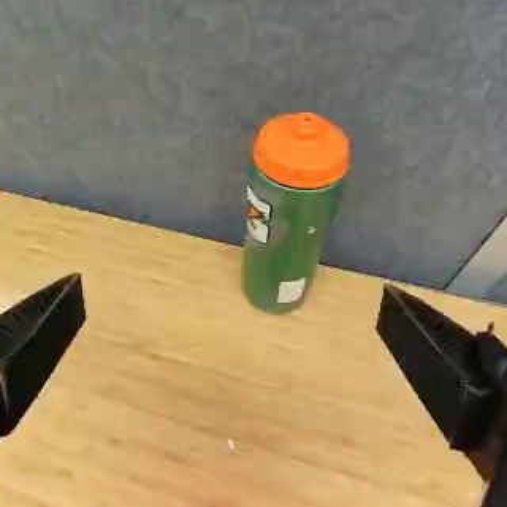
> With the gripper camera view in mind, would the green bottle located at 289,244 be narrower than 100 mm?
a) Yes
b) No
a
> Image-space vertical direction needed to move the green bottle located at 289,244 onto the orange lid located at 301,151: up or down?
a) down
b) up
b
